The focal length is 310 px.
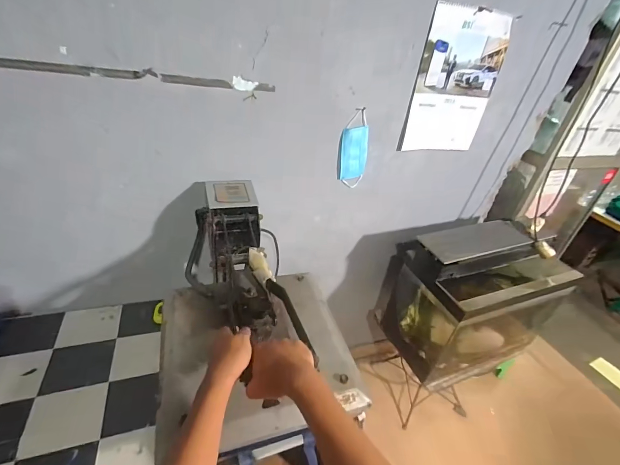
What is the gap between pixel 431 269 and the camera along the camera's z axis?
3.560ft

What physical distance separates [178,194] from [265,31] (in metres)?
0.527

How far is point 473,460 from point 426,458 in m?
0.228

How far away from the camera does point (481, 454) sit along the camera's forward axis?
5.062 ft

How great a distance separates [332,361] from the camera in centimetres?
64.3

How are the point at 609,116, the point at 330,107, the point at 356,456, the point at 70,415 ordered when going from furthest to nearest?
the point at 609,116 > the point at 330,107 > the point at 70,415 > the point at 356,456

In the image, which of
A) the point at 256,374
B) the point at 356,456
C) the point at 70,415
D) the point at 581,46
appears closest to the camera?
the point at 356,456

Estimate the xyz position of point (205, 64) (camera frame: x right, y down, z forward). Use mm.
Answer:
(-263, -423, 784)

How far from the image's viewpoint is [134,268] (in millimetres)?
983

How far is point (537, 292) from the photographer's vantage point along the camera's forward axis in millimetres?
1121

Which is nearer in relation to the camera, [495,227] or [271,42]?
[271,42]

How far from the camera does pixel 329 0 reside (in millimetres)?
787

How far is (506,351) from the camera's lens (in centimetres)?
136.1

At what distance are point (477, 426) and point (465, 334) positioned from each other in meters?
0.802

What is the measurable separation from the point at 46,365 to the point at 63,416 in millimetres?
158

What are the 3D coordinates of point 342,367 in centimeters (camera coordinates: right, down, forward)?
(6.7, 27.5, 63.4)

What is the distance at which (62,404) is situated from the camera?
68.9cm

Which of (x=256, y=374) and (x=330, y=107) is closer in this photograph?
(x=256, y=374)

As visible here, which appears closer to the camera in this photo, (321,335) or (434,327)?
(321,335)

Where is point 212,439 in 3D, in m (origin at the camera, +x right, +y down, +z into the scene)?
(-0.112, 0.237, 0.357)

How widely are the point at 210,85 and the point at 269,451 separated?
0.887 metres

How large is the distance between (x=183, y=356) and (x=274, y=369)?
0.945 ft

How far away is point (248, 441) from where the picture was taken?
526 millimetres
